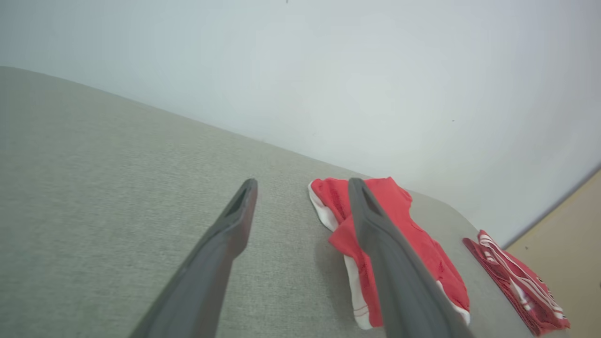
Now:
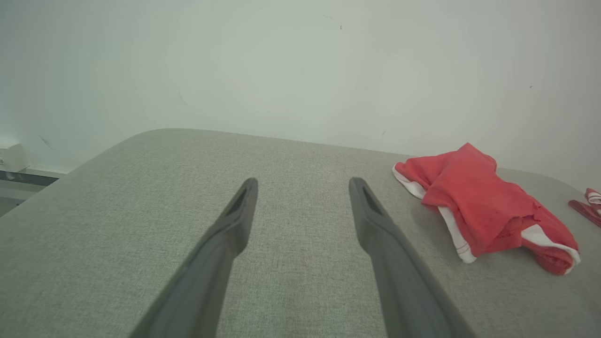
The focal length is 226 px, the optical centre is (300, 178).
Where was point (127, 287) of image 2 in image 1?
out of view
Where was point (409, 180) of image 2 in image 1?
[323, 204]
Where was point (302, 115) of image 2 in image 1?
[225, 94]
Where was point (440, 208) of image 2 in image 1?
[345, 257]
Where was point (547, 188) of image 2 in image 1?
[446, 222]
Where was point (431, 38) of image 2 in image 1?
[378, 48]
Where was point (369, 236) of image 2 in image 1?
on the gripper
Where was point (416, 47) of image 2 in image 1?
[362, 52]
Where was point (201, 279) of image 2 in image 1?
on the gripper
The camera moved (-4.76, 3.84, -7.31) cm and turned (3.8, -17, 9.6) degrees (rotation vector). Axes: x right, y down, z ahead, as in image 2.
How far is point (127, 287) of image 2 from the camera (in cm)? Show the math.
In image 1: out of view, so can't triangulate
Depth: about 18.1 cm
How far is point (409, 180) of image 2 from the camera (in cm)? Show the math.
In image 1: (323, 204)
Lens distortion: small
Without the rotation = (323, 204) rotated by (-3.8, 17, -9.6) degrees = (401, 212)
Parallax in y = 212 - 180 = 32 px
Pixels from centre = 212 - 178 = 34 px
Depth = (focal length * move down - pixels from centre * move ahead) / parallax = (226 * 3.84 - 34 * (-7.31)) / 32 = (867.84 - (-248.54)) / 32 = 1116.38 / 32 = 34.9 cm
